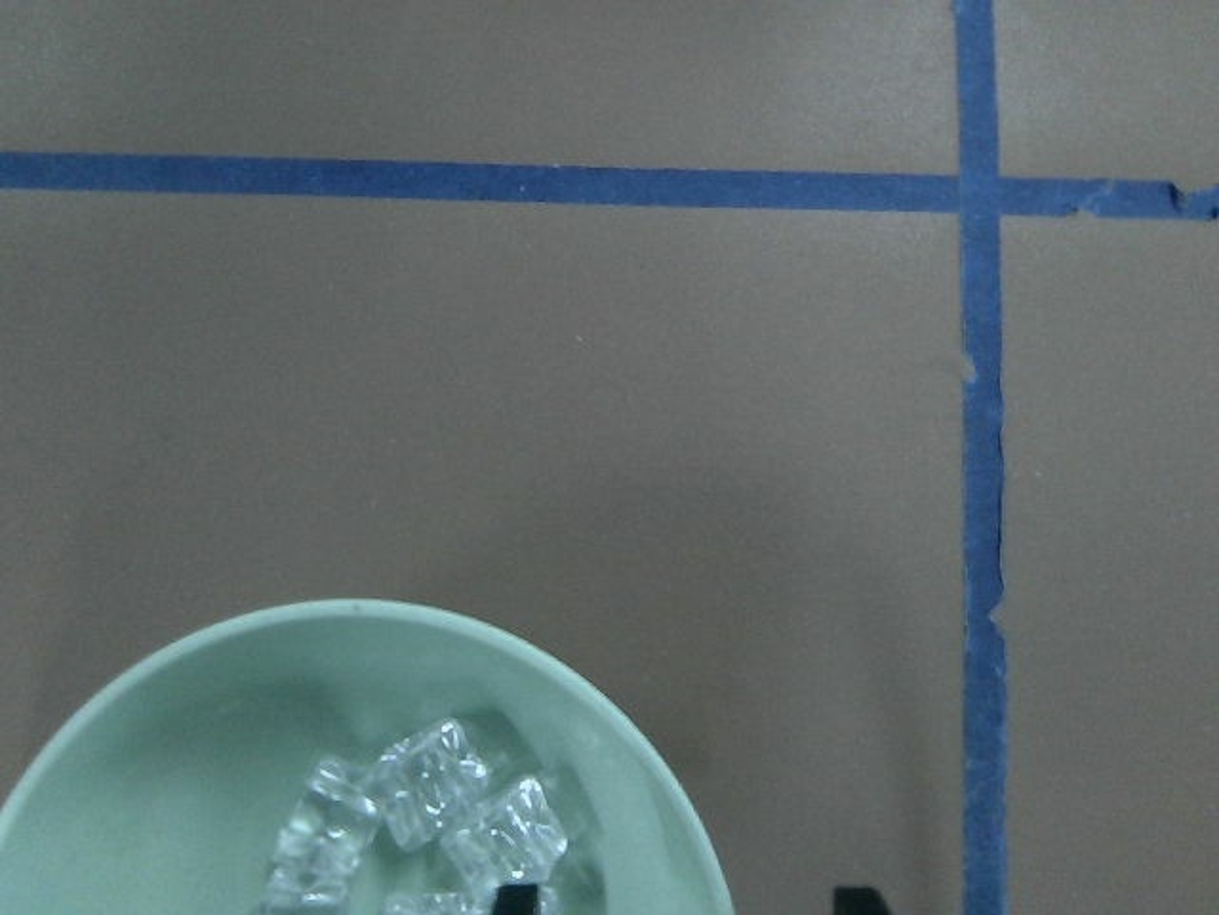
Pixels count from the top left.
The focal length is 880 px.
If this photo were placed immediately to the left of another photo, would the bowl at <149, 809> be closer to the join than to this photo's outer edge? no
Does the right half of the photo contain more or less of the bowl at <149, 809> than the left half? less
Is there more horizontal room between the ice at <425, 782> and the right edge of the photo than between it and the left edge? yes
